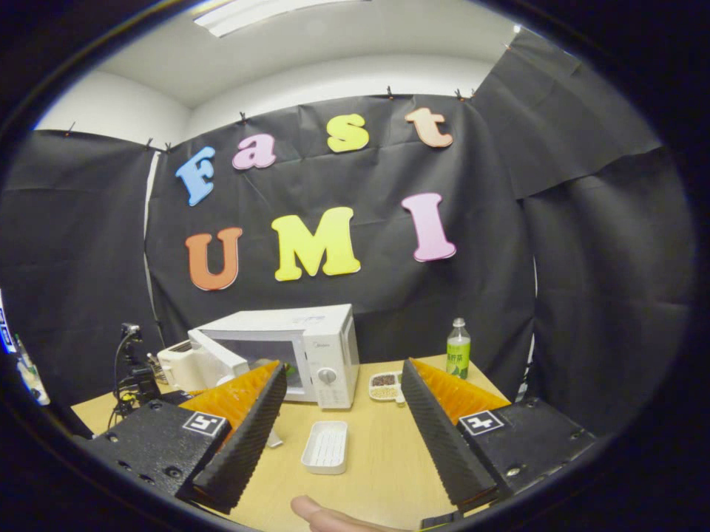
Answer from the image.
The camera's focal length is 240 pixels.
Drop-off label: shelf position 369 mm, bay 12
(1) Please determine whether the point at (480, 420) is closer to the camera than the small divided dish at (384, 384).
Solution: Yes.
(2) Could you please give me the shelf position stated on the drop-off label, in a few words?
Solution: 369 mm
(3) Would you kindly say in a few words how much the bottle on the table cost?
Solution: I can't tell from the photo
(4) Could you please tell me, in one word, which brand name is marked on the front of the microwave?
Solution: Midea
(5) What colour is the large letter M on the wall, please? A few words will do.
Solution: Bright yellow
